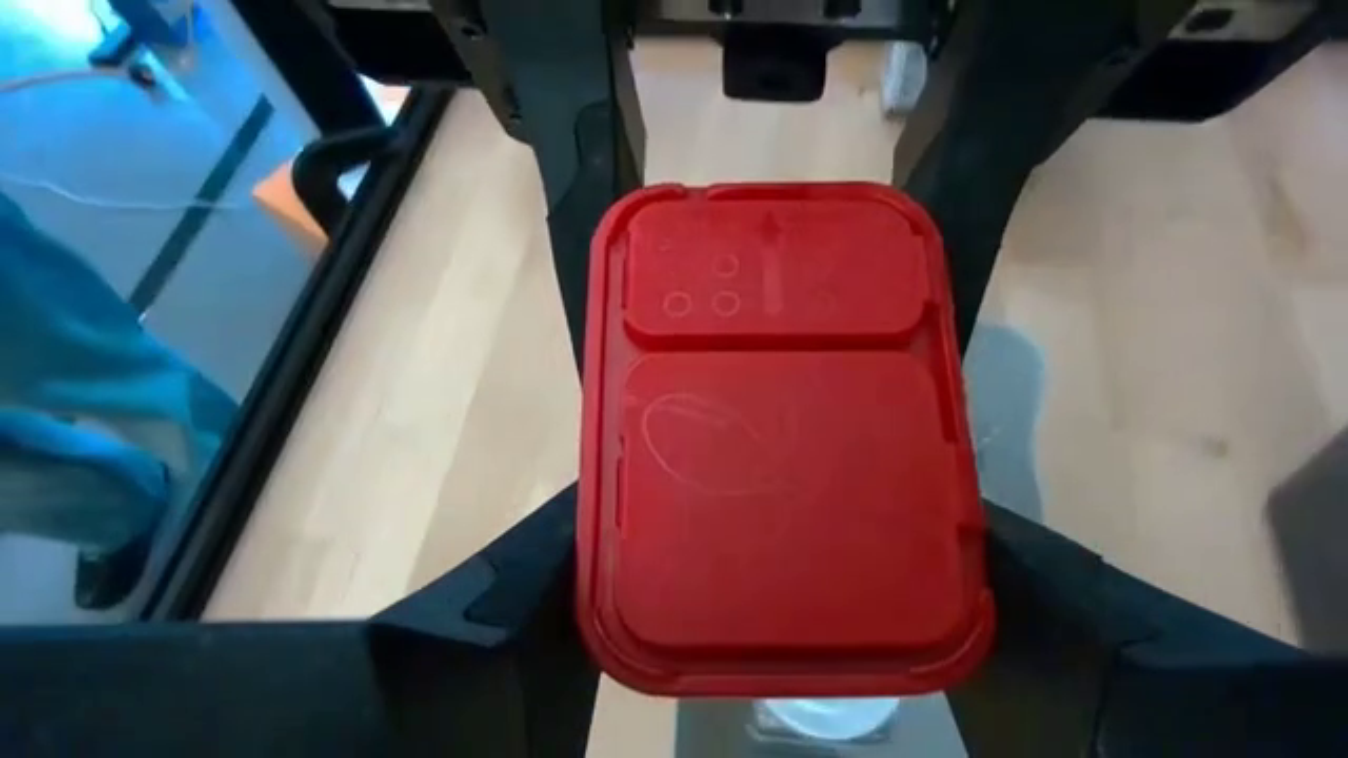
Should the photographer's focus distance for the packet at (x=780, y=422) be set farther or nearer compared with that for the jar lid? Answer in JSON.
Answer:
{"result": "nearer"}
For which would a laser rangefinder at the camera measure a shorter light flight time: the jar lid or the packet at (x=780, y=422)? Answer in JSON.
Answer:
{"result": "the packet"}
